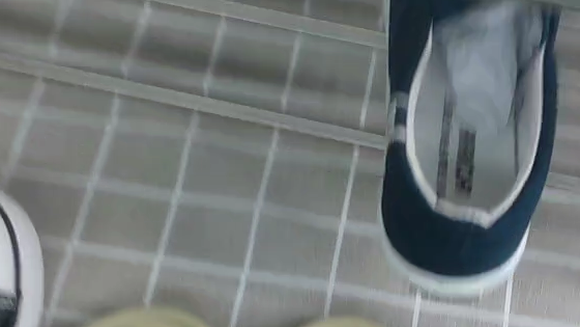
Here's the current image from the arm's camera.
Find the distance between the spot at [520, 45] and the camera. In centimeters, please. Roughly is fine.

I'd estimate 43cm.

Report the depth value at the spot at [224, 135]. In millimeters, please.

Close to 547mm.

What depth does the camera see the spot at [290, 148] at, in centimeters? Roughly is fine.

About 54cm from the camera.

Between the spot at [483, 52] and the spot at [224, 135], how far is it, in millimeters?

Straight line: 177mm.

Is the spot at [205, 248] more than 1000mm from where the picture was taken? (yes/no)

no

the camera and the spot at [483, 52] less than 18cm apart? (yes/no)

no

